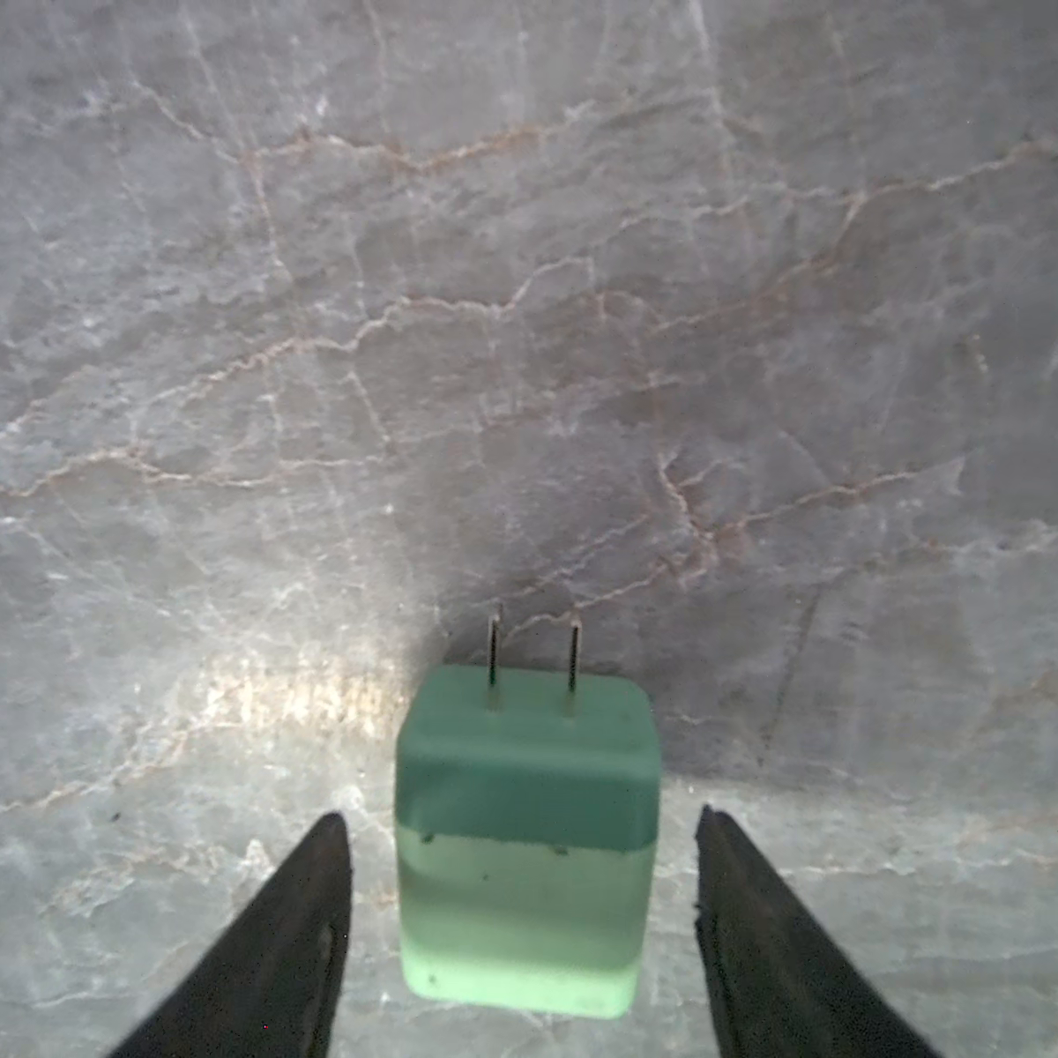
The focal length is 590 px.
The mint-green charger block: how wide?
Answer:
Roughly 1.6 inches.
